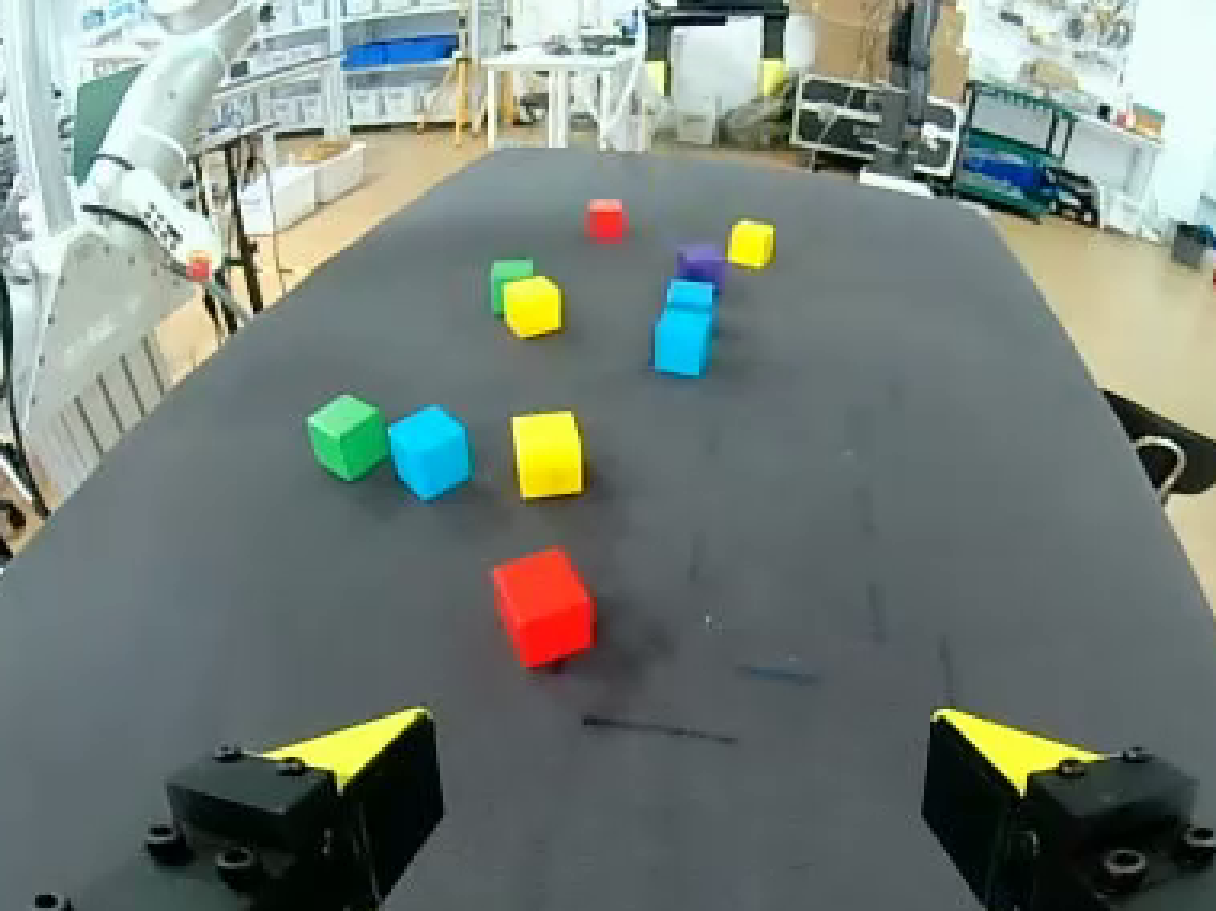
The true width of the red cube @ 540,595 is 3.4 centimetres.
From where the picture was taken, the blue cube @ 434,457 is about 30.9 centimetres away.
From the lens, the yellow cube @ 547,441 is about 31.7 centimetres away.
